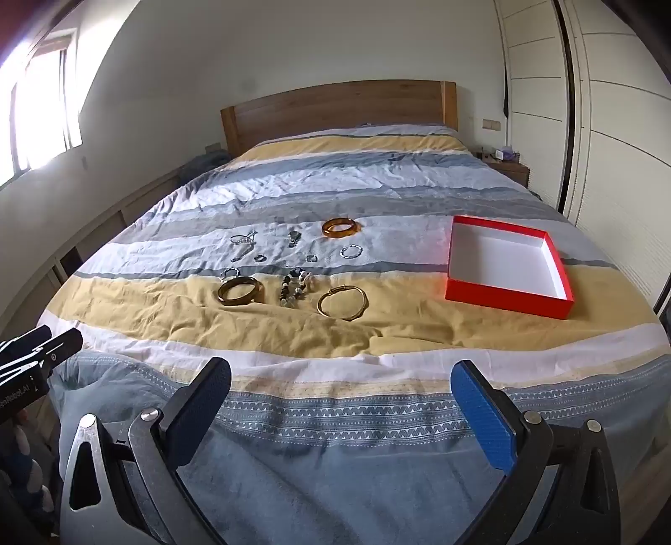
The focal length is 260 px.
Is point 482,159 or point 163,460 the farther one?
point 482,159

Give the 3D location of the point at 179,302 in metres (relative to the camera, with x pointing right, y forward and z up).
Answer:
(-0.289, 0.397, -0.031)

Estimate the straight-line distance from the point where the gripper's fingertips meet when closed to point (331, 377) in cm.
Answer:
14.5

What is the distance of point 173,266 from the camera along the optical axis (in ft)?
1.691

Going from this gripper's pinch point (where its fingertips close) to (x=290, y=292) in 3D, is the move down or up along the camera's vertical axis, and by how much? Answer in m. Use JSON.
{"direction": "up", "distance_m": 0.026}

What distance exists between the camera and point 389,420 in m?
0.216

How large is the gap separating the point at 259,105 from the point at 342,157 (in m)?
1.068

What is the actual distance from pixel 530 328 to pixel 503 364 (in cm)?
8.8

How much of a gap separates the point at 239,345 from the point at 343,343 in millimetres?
137

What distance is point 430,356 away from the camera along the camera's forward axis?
10.67 inches

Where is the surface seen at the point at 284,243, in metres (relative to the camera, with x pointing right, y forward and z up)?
(-0.120, 0.529, 0.089)

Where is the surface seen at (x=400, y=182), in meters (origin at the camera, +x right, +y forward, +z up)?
(0.196, 0.796, 0.344)

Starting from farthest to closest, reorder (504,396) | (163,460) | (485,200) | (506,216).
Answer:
(485,200) > (506,216) > (504,396) > (163,460)

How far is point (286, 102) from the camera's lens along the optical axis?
1.586m

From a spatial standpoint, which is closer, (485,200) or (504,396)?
(504,396)

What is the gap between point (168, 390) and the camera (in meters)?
0.250

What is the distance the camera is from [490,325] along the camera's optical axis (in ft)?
0.973

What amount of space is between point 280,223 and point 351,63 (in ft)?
5.598

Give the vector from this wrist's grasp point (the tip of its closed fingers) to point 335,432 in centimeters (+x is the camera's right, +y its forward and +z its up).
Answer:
(-0.7, 9.0, -10.3)

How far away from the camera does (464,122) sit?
5.203ft

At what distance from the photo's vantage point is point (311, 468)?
192 mm

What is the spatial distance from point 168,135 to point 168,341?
2.141 meters

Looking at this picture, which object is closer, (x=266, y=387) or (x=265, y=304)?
(x=266, y=387)

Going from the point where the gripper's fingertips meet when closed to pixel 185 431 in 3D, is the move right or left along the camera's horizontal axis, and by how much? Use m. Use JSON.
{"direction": "left", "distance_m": 0.049}

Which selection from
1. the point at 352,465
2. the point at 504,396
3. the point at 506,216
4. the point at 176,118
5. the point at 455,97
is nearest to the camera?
the point at 504,396

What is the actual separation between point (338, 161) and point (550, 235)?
3.200 feet

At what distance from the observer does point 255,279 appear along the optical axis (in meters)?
0.422
